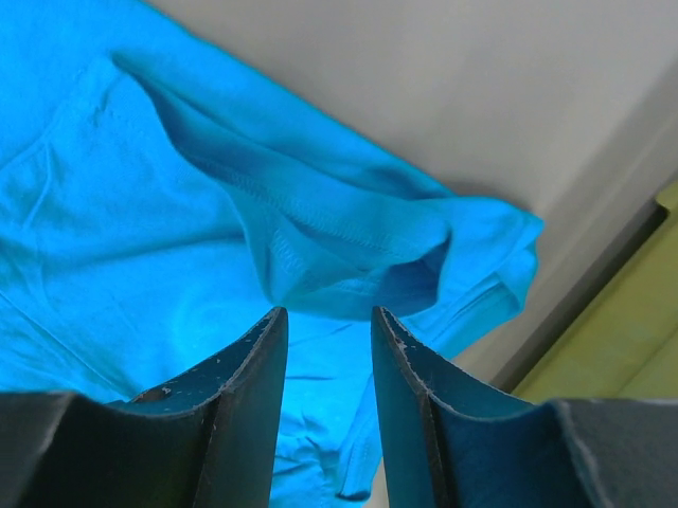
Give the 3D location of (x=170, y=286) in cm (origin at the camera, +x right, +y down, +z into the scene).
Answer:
(-6.5, 1.1, 16.0)

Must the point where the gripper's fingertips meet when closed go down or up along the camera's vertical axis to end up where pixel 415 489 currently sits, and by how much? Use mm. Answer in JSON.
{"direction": "down", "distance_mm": 19}

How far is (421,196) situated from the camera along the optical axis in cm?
18.6

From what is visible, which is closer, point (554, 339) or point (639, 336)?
point (639, 336)

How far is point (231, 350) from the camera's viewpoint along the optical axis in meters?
0.100

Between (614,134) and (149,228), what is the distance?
225 mm

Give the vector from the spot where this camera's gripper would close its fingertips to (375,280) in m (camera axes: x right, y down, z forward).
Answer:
(0.019, -0.010, 0.029)

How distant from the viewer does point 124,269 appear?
152 mm

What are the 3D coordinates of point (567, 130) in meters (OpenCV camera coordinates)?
(0.111, -0.062, 0.200)

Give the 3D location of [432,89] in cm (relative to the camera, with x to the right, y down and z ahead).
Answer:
(3.8, -6.9, 16.9)

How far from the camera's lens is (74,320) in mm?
152

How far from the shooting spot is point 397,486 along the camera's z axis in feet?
0.287

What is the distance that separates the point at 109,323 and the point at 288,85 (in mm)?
113

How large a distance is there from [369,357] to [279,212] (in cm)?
9.4

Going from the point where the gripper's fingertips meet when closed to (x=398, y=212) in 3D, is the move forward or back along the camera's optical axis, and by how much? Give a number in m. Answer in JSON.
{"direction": "forward", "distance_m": 0.022}

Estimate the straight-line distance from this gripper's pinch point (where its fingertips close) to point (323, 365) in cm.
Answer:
6.4

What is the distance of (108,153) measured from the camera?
13.6cm

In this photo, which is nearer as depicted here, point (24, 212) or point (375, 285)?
point (24, 212)

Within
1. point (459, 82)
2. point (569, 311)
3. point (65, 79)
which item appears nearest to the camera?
point (65, 79)

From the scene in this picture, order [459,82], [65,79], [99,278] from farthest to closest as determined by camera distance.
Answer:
[459,82], [99,278], [65,79]

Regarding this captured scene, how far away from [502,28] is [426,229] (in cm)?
8.8

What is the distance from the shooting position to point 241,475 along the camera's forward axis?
0.074 metres

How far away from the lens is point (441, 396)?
0.074 m

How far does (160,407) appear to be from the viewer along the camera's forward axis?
0.209 ft

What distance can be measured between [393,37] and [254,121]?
0.201ft

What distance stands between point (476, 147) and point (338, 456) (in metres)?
0.183

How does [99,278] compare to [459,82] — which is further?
[459,82]
